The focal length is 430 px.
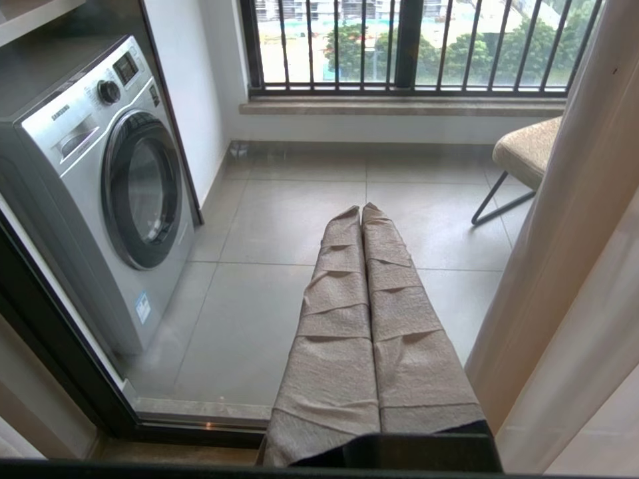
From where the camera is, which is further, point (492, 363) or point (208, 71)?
point (208, 71)

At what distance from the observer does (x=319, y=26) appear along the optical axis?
1804 mm

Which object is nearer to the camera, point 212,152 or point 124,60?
point 124,60

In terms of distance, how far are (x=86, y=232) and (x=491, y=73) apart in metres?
1.673

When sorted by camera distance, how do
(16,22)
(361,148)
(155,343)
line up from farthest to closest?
(361,148)
(155,343)
(16,22)

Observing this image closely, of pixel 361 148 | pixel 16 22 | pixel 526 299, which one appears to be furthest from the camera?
pixel 361 148

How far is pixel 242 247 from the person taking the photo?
1641 millimetres

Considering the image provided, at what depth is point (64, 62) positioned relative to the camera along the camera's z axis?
104.3cm

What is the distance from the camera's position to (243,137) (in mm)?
2047

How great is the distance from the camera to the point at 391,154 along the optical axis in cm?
197.2

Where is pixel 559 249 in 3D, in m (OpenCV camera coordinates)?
(0.232, 0.010, 0.412)

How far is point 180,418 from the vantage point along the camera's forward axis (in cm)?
115.7

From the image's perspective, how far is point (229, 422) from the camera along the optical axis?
1.137m

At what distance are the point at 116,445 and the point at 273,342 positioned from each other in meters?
0.499

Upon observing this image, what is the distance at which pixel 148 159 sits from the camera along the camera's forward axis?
124.7 cm

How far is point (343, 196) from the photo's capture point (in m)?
1.802

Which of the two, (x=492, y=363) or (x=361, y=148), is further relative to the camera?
(x=361, y=148)

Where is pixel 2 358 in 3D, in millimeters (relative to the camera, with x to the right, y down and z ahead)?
(-601, 226, 833)

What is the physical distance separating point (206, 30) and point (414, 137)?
0.973 m

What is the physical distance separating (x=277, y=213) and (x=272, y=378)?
0.697m

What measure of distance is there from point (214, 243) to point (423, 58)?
1161mm

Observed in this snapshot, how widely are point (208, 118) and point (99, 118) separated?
2.537 feet

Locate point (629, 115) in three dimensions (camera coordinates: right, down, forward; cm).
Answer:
(23.5, -9.4, 32.3)
